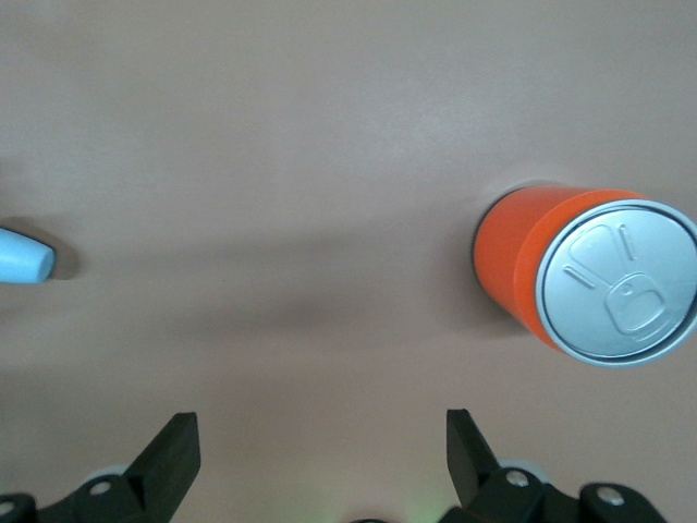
* **the spot at pixel x=94, y=33 camera depth:** 553 millimetres
* **distance the spot at pixel x=264, y=426 to the spot at pixel x=4, y=233:** 466 millimetres
* **the spot at pixel x=147, y=388 distance from viewpoint:** 664 millimetres
* **the spot at pixel x=669, y=409 distance from lens:** 646 millimetres
